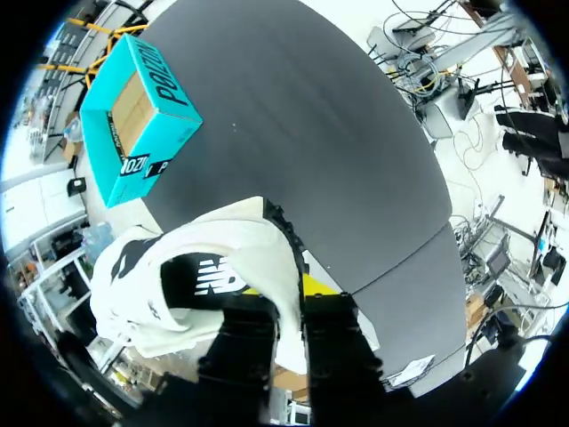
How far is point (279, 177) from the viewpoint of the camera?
0.39 metres

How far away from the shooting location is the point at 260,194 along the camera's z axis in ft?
1.33

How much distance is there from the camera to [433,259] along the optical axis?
0.41 meters

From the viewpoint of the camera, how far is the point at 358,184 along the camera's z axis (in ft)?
1.25

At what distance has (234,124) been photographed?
0.37m

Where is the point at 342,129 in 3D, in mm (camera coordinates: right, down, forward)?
(112, -165, 353)

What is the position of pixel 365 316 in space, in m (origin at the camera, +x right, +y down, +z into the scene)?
(0.238, 0.329, 0.475)

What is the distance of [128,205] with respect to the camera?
0.45 meters

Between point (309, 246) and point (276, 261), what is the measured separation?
33.9 centimetres

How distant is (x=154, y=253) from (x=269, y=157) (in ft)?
1.07

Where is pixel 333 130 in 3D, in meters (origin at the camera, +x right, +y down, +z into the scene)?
(0.094, -0.163, 0.355)

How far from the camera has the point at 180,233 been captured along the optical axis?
10.0 centimetres

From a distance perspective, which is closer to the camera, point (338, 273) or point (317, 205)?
point (317, 205)

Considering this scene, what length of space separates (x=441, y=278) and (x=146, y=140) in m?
0.85

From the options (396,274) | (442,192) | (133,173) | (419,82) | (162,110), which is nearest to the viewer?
(162,110)

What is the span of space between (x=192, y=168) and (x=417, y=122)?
0.55 meters

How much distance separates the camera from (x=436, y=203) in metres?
0.37

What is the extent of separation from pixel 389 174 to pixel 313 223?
205 mm

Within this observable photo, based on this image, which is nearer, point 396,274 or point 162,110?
point 162,110

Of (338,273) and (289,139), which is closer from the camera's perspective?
(289,139)

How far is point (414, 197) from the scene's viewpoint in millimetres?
373

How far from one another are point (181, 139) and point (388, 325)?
32.19 inches

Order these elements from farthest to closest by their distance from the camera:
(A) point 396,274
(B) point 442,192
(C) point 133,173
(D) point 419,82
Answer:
(D) point 419,82, (A) point 396,274, (B) point 442,192, (C) point 133,173
